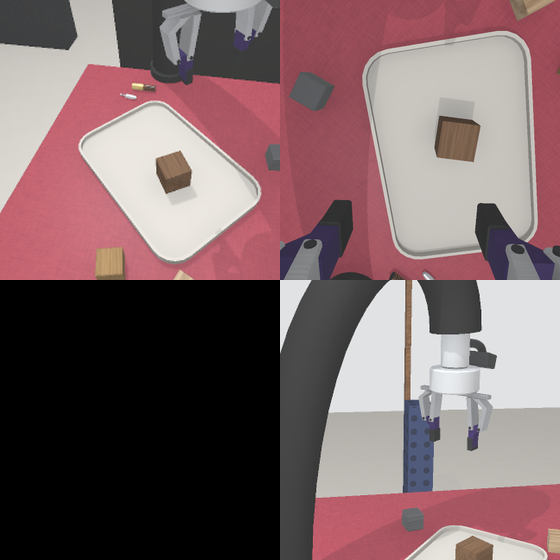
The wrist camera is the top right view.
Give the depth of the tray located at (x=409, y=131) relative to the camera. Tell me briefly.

12.7 in from the camera.

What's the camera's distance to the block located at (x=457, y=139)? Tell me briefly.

Roughly 11.1 in from the viewpoint.

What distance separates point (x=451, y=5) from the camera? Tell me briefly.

11.4 in or so.

